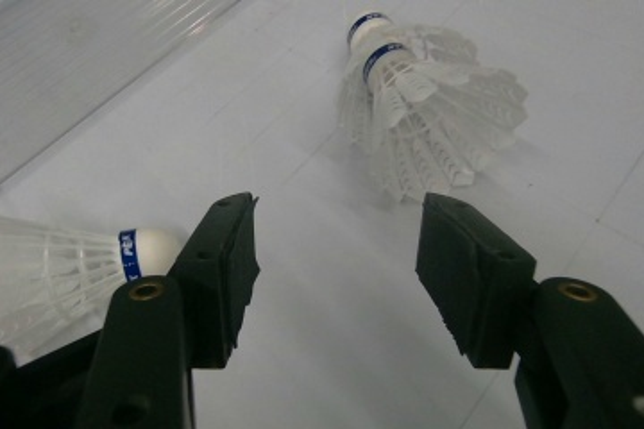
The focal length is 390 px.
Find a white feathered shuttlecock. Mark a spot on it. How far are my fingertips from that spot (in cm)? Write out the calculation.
Where the fingertips would meet: at (337, 237), depth ≈ 11.2 cm
White feathered shuttlecock: at (432, 111), depth ≈ 19.9 cm
Forward = object depth - fingertip depth = 19.9 - 11.2 = 8.7 cm
Right of the fingertips ≈ 5.5 cm
Down from the fingertips ≈ -5.9 cm
Distance = √(forward² + right² + down²) = √(8.7² + 5.5² + (-5.9)²) = 11.9 cm
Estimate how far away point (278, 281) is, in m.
0.169
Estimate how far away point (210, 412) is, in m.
0.149
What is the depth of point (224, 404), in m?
0.150
